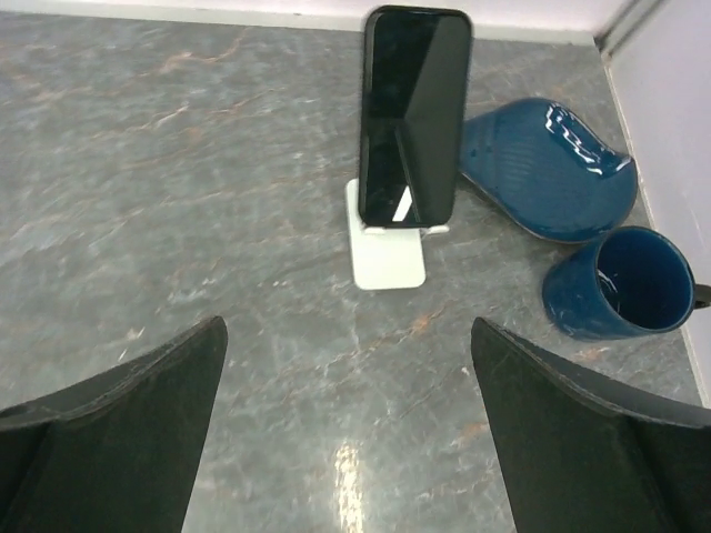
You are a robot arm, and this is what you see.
the spot at 83,425-to-spot at 379,66 depth gap = 215 millimeters
estimated depth of the spot at 541,279 = 423 millimeters
measured depth of the spot at 234,355 = 362 millimeters
measured depth of the spot at 214,388 = 140 millimeters
